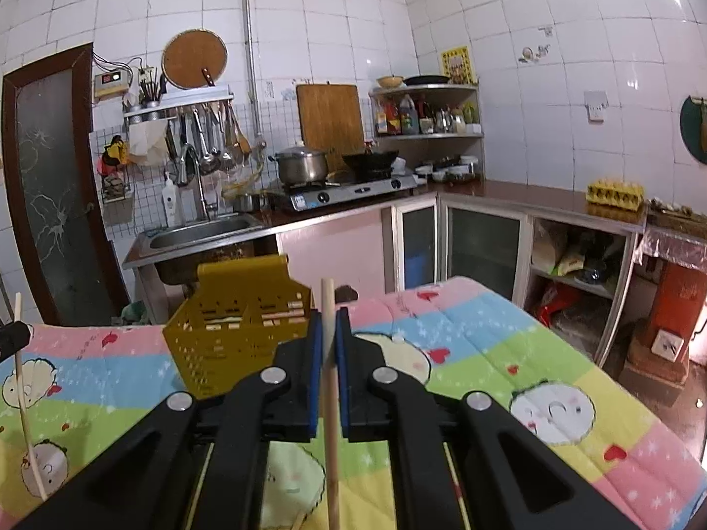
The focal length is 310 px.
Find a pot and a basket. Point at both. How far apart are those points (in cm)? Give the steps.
Pot: pixel (302, 165), depth ≈ 136.8 cm
Basket: pixel (247, 305), depth ≈ 33.3 cm
Offset across the image ≈ 40.6 cm
Depth offset = 136.8 - 33.3 = 103.5 cm
Total distance = √(offset across the image² + depth offset²) = √(40.6² + 103.5²) = 111.2 cm
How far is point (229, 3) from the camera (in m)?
1.340
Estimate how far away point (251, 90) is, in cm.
153.1
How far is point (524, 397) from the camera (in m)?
0.237
